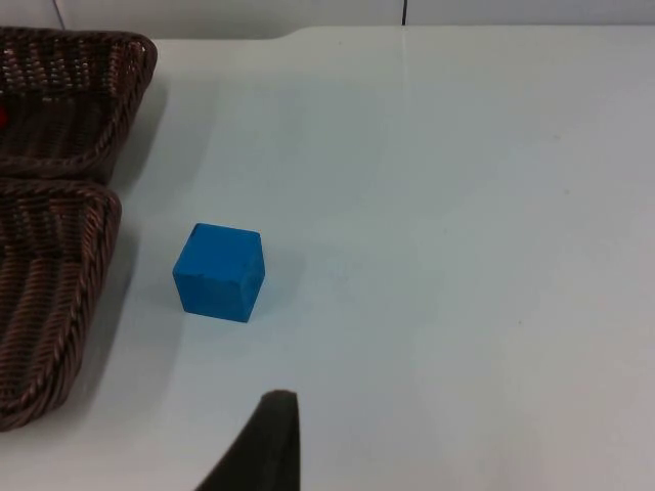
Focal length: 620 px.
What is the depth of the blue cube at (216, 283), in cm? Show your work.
Physical span ≈ 6.8 cm
Endpoints: (211, 316), (226, 227)
Apparent span = √((226 − 211)² + (316 − 227)²) = 90 px
Distance from the camera = focal length × physical span ÷ apparent span = 620 × 6.8 ÷ 90 = 46.8 cm
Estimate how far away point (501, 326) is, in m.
0.46
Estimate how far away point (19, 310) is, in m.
0.46
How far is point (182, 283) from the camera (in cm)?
44.5
